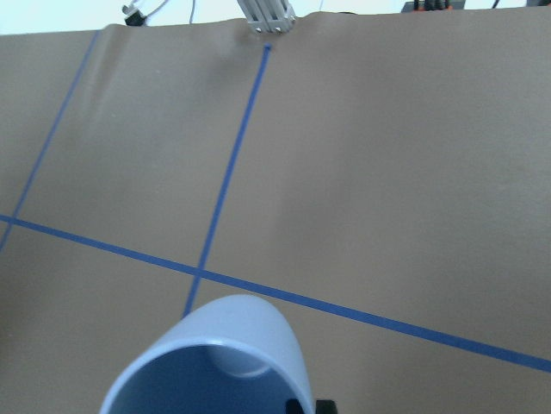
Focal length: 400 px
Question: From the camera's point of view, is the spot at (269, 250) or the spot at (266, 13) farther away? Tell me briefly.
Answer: That's the spot at (266, 13).

